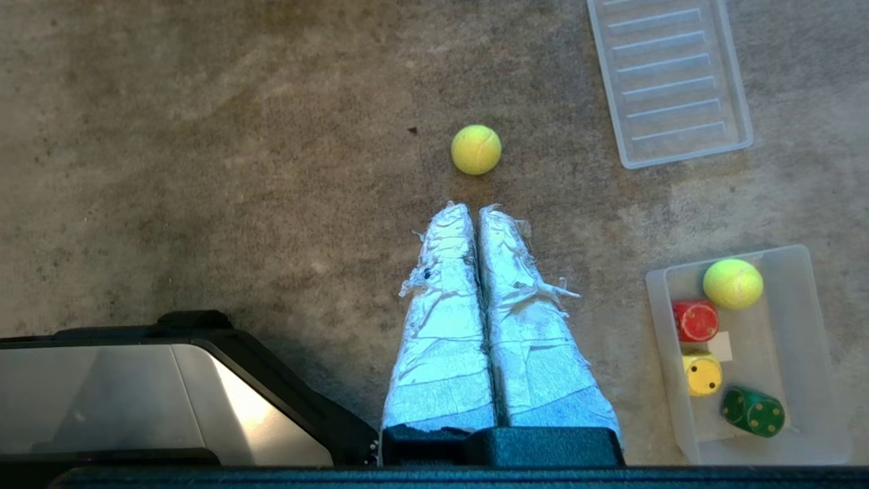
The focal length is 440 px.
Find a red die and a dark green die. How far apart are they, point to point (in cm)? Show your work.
Red die: at (694, 319), depth ~ 57.1 cm
Dark green die: at (753, 411), depth ~ 56.3 cm
Gap in the image plane ~ 13.8 cm
Depth gap = 57.1 - 56.3 = 0.8 cm
Total distance = sqrt(gap in the image plane**2 + depth gap**2) = sqrt(13.8**2 + 0.8**2) = 13.8 cm
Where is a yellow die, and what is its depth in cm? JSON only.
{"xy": [703, 374], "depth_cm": 56.7}
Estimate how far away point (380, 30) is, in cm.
64.3
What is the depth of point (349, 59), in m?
0.644
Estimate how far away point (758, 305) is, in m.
0.599
